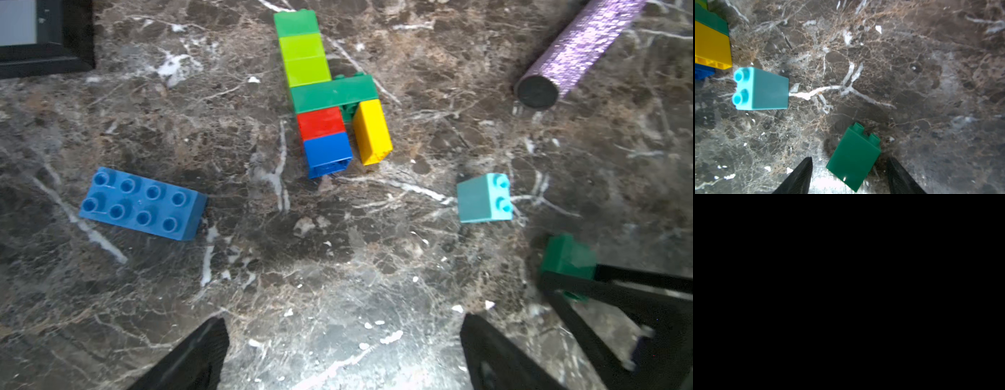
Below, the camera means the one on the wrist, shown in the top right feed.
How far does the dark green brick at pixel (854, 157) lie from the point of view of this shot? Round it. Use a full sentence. The dark green brick at pixel (854, 157) lies at roughly 9 centimetres from the camera.
